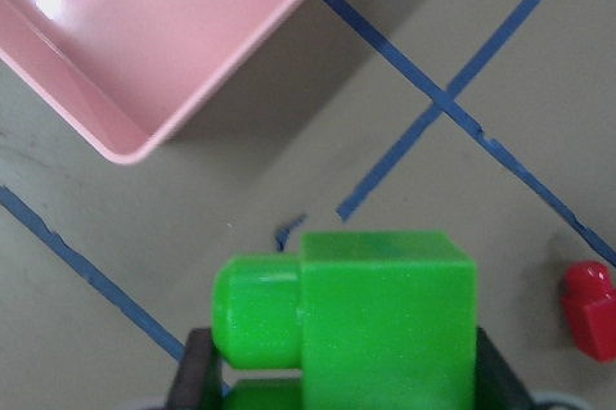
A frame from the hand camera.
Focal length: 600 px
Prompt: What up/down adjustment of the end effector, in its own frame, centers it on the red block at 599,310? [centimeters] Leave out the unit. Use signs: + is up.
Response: -7.1

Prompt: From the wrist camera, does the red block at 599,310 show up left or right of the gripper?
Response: right

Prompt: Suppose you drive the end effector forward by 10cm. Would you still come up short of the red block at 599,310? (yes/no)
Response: Yes.

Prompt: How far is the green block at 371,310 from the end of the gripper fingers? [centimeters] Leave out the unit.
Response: 4.1

